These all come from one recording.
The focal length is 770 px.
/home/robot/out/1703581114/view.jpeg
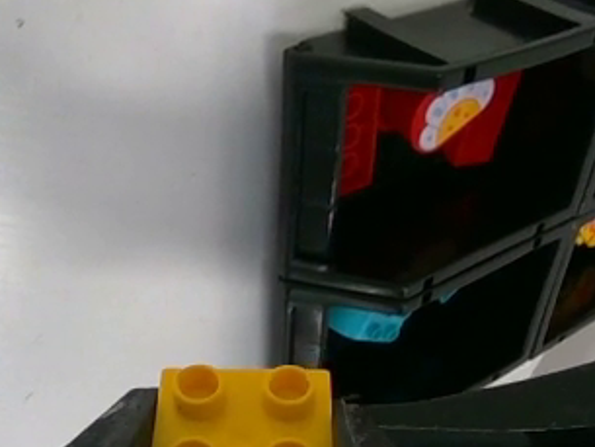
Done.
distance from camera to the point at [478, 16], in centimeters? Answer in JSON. {"estimate_cm": 39.9}
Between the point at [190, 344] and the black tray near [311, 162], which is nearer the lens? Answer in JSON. {"estimate": "black tray near [311, 162]"}
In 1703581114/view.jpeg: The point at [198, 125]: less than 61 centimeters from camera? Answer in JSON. {"estimate": true}
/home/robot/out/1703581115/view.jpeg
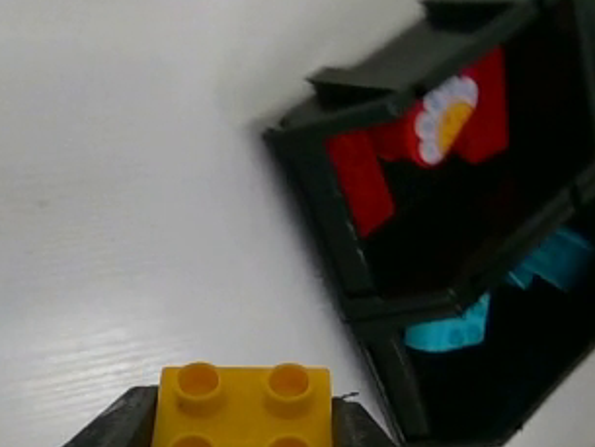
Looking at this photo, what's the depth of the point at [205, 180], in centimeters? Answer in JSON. {"estimate_cm": 39.3}
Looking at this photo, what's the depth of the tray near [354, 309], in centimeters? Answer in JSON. {"estimate_cm": 42.5}
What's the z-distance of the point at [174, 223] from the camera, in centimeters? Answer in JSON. {"estimate_cm": 38.6}
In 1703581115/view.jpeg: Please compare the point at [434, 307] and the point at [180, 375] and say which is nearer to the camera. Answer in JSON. {"estimate": "point at [180, 375]"}
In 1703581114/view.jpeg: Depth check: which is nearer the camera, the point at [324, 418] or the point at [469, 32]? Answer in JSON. {"estimate": "point at [324, 418]"}
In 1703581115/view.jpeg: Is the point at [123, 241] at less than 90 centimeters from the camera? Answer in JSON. {"estimate": true}
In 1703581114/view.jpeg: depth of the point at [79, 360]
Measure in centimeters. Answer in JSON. {"estimate_cm": 37.4}
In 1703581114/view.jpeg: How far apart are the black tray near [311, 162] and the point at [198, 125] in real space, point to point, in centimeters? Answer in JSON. {"estimate_cm": 5.4}
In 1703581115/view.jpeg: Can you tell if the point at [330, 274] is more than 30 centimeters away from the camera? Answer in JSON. {"estimate": true}
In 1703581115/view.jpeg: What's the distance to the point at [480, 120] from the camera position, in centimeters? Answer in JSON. {"estimate_cm": 46.5}
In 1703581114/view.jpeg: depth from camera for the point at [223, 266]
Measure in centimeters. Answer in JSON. {"estimate_cm": 40.8}
